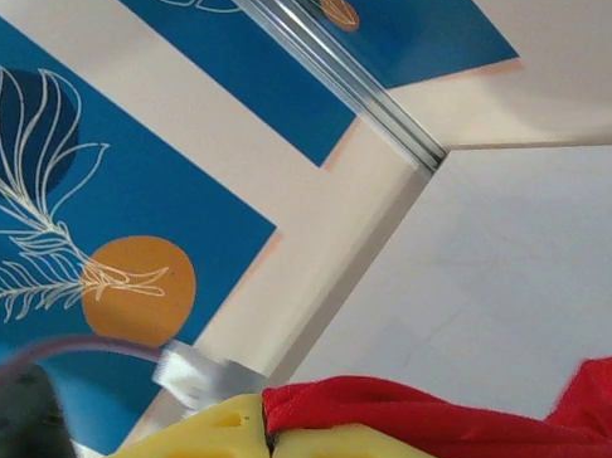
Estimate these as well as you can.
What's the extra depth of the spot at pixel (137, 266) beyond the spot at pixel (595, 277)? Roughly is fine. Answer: 9 inches
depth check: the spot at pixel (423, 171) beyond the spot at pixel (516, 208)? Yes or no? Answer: Yes
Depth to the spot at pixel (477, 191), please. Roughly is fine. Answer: 25 inches
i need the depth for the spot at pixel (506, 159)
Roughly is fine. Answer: 25 inches
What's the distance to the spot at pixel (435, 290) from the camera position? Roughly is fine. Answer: 23 inches
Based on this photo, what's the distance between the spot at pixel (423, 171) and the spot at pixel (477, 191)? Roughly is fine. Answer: 7 inches
